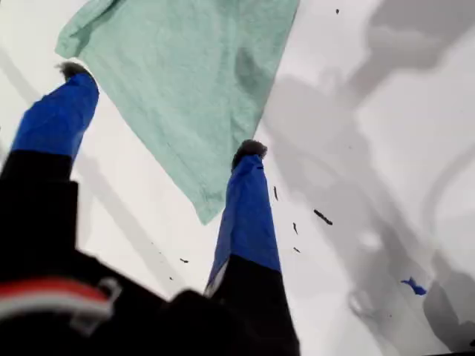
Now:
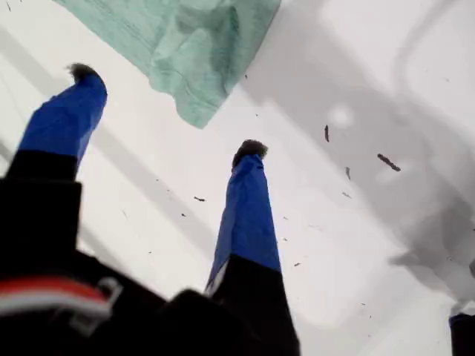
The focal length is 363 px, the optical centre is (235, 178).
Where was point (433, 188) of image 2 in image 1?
[364, 241]
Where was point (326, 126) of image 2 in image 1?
[279, 189]
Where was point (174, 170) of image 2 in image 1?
[166, 233]
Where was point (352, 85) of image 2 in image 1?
[294, 156]
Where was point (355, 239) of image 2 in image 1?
[310, 295]
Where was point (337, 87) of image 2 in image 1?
[284, 158]
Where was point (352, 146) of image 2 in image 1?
[299, 206]
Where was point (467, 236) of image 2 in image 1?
[399, 288]
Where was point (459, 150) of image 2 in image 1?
[377, 206]
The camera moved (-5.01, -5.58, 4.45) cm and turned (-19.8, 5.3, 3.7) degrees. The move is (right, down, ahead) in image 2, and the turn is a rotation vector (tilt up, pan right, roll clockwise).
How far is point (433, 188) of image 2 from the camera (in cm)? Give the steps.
Match in image 1: (364, 241)
Lens distortion: small
With the camera's turn undone = (364, 241) rotated by (19.8, -5.3, -3.7) degrees = (327, 107)
Shift in x = 327 - 433 = -106 px
Pixels from centre = 327 - 235 = 92 px
Depth = (focal length · move right - pixels from centre · move ahead) / shift = (363 · (-5.01) - 92 · 4.45) / (-106) = (-1818.63 - 409.4) / (-106) = -2228.03 / (-106) = 21.0 cm
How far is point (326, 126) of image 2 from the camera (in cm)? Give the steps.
Match in image 1: (279, 189)
Lens distortion: small
With the camera's turn undone = (279, 189) rotated by (19.8, -5.3, -3.7) degrees = (243, 58)
Shift in x = 243 - 326 = -83 px
Pixels from centre = 243 - 235 = 8 px
Depth = (focal length · move right - pixels from centre · move ahead) / shift = (363 · (-5.01) - 8 · 4.45) / (-83) = (-1818.63 - 35.6) / (-83) = -1854.23 / (-83) = 22.3 cm
